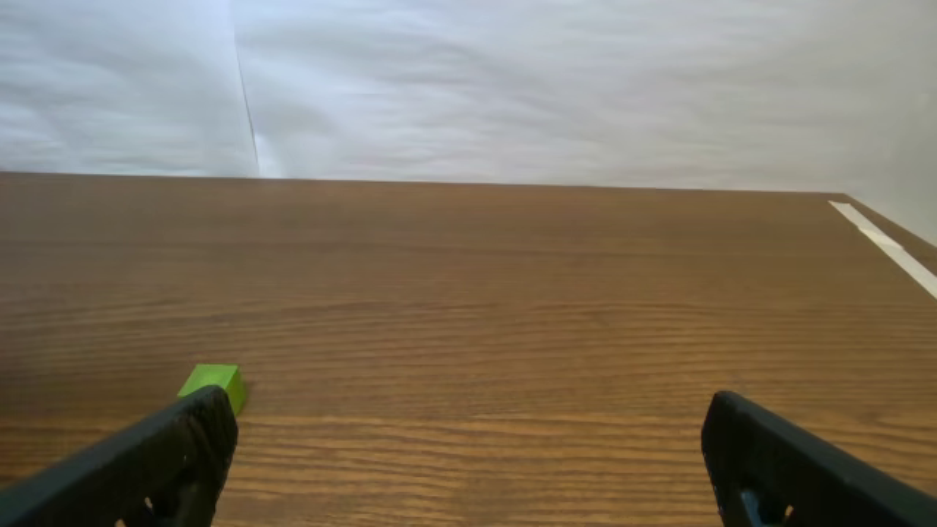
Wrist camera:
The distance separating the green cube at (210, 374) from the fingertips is 26.5 centimetres.
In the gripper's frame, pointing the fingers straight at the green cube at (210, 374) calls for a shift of 16.7 centimetres to the left and 13.0 centimetres down.
